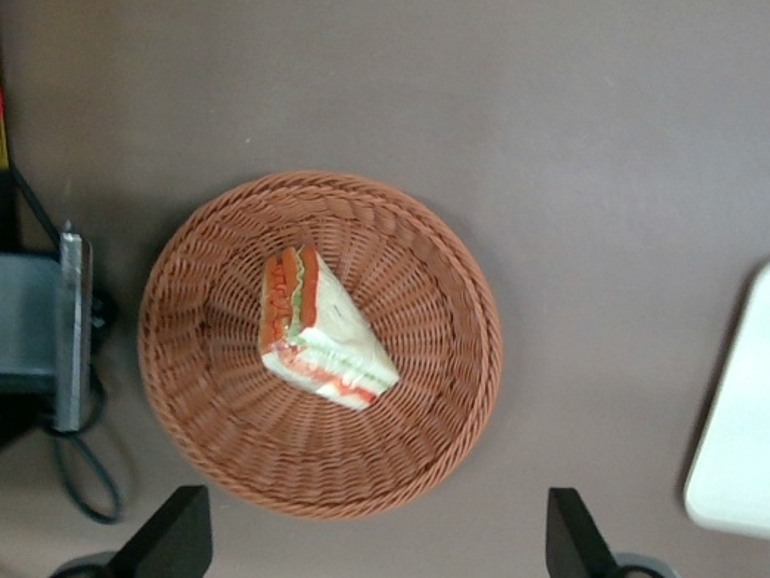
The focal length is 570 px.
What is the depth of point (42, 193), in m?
0.483
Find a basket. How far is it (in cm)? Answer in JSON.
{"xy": [437, 435], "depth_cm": 50.4}
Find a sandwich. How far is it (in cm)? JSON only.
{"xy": [319, 333], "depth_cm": 38.2}
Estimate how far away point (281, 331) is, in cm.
38.7
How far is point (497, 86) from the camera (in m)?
0.470
